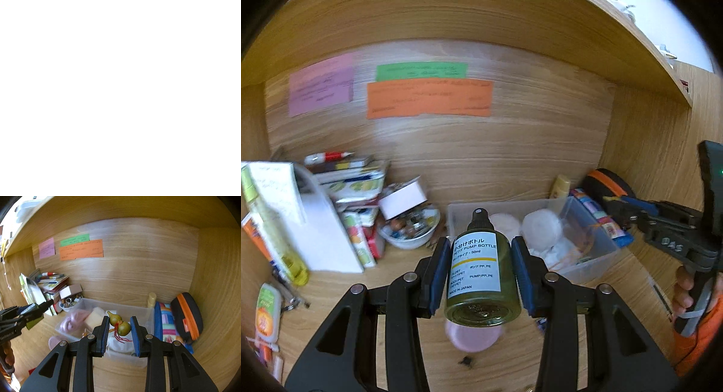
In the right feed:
Operator: quick check: the green pump bottle @ x=480, y=271 or pixel x=557, y=268 closer to cam?
Options: pixel x=557, y=268 | the green pump bottle @ x=480, y=271
Robot: the green pump bottle @ x=480, y=271
Operator: Tell me the distance between the camera and pixel x=358, y=262.
Options: 232 millimeters | 481 millimeters | 112 millimeters
Robot: 232 millimeters
Operator: Looking at this photo, what's the depth of pixel x=587, y=66?
Options: 456 millimeters | 254 millimeters
Robot: 254 millimeters
